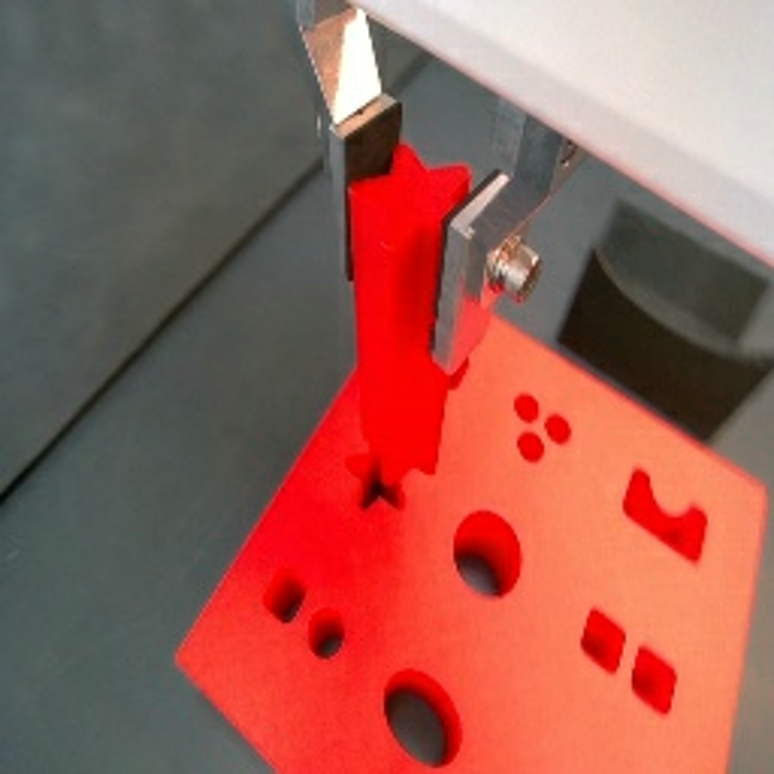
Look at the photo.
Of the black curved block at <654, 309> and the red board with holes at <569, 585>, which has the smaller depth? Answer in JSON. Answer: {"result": "red board with holes"}
